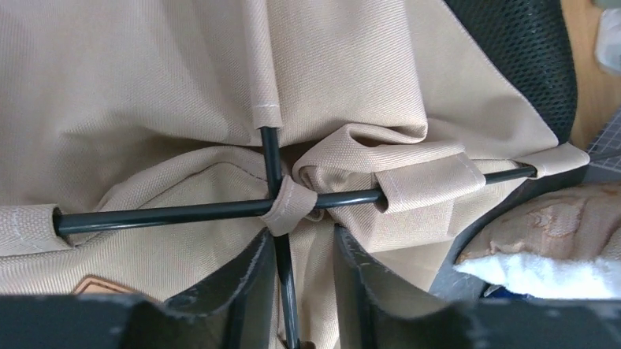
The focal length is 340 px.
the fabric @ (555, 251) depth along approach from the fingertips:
4.0 inches.
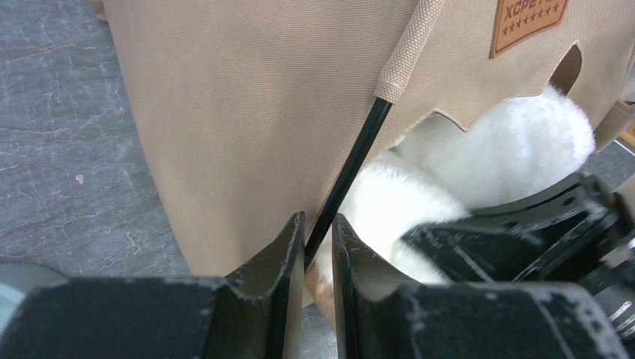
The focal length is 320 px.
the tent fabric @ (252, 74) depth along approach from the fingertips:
1.8 inches.
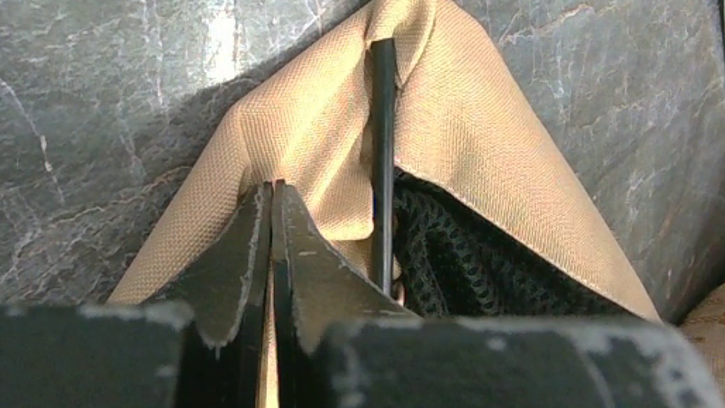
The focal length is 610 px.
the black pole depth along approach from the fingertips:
1.3 inches.
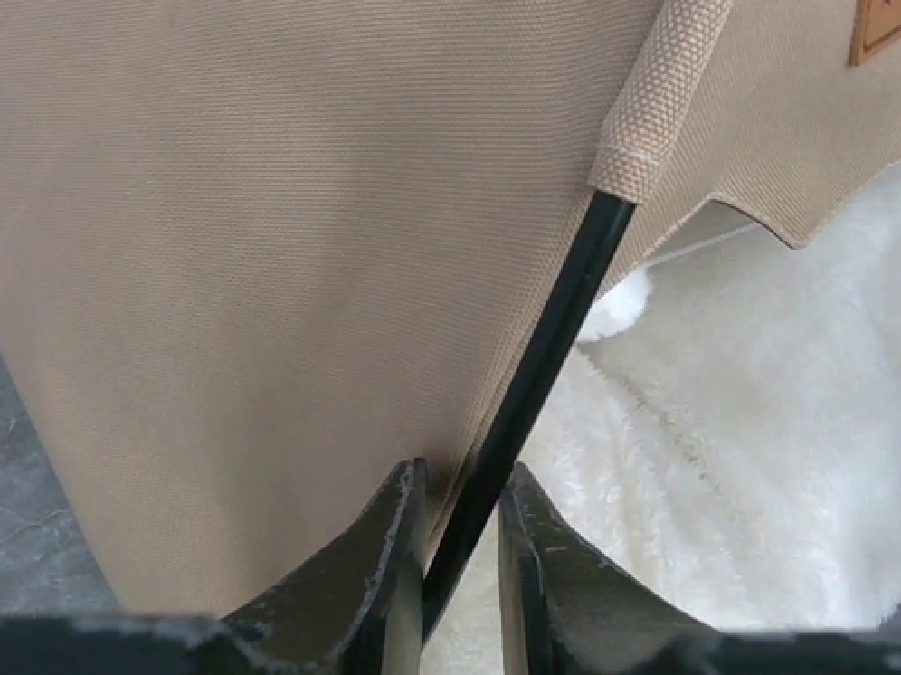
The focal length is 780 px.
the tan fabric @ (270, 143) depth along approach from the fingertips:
1.7 inches.
